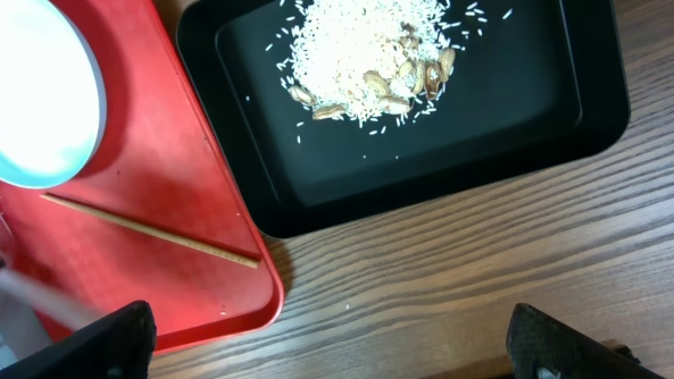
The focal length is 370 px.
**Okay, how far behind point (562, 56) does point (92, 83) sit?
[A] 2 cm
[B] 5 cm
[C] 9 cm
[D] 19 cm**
B

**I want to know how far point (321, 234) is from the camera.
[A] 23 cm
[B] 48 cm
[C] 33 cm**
C

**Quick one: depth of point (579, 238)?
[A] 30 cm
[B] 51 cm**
A

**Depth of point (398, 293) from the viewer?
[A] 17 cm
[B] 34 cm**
B

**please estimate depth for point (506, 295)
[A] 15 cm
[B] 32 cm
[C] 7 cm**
B

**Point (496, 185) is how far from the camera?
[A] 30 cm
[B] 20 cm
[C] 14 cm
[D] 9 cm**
A

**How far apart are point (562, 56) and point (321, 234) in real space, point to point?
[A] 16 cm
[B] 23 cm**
B

